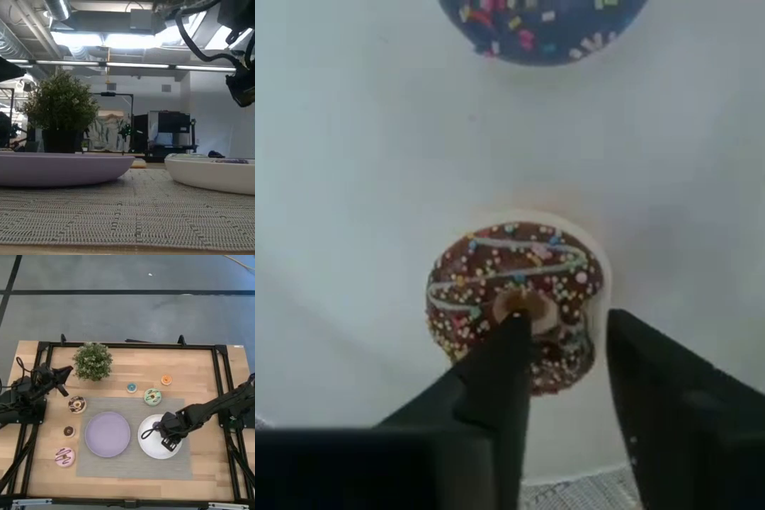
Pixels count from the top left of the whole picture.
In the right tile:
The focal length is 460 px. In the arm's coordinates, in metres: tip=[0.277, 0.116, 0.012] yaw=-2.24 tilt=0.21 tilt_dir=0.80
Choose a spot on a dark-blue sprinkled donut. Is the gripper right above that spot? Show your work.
Dark-blue sprinkled donut: pixel (536, 21)
Going straight down, the gripper lands at: (578, 333)
Offset right in the image ≈ -0.009 m
Offset up in the image ≈ 0.066 m
Image right, in the arm's axes = (cos(yaw), sin(yaw)) = (cos(-2.24), sin(-2.24)) = (-0.620, -0.784)
Image up, in the arm's axes = (-sin(yaw), cos(yaw)) = (0.784, -0.620)
Move = offset right × image right + offset up × image up = -0.009 × (-0.620, -0.784) + 0.066 × (0.784, -0.620) = (0.057, -0.034) m
Target = tip + move = (0.277, 0.116) + (0.057, -0.034) = (0.334, 0.082) m
Length of the move = √(0.057² + (-0.034)²) = 0.066 m
Lined up (within 0.02 m)? 0.066 ≥ 0.02, so no
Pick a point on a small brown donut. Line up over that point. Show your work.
Small brown donut: pixel (513, 306)
Going straight down, the gripper lands at: (578, 333)
Offset right in the image ≈ -0.015 m
Offset up in the image ≈ 0.009 m
Image right, in the arm's axes = (cos(yaw), sin(yaw)) = (cos(-2.24), sin(-2.24)) = (-0.620, -0.784)
Image up, in the arm's axes = (-sin(yaw), cos(yaw)) = (0.784, -0.620)
Move = offset right × image right + offset up × image up = -0.015 × (-0.620, -0.784) + 0.009 × (0.784, -0.620) = (0.016, 0.006) m
Target = tip + move = (0.277, 0.116) + (0.016, 0.006) = (0.293, 0.122) m
Length of the move = √(0.016² + 0.006²) = 0.017 m
Lined up before moving (within 0.02 m)? 0.017 < 0.02, so yes
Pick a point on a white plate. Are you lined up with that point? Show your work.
White plate: pixel (295, 213)
Going straight down, the gripper lands at: (578, 333)
Offset right in the image ≈ -0.079 m
Offset up in the image ≈ 0.023 m
Image right, in the arm's axes = (cos(yaw), sin(yaw)) = (cos(-2.24), sin(-2.24)) = (-0.620, -0.784)
Image up, in the arm's axes = (-sin(yaw), cos(yaw)) = (0.784, -0.620)
Move = offset right × image right + offset up × image up = -0.079 × (-0.620, -0.784) + 0.023 × (0.784, -0.620) = (0.067, 0.048) m
Target = tip + move = (0.277, 0.116) + (0.067, 0.048) = (0.344, 0.164) m
Length of the move = √(0.067² + 0.048²) = 0.082 m
Lined up (within 0.02 m)? 0.082 ≥ 0.02, so no
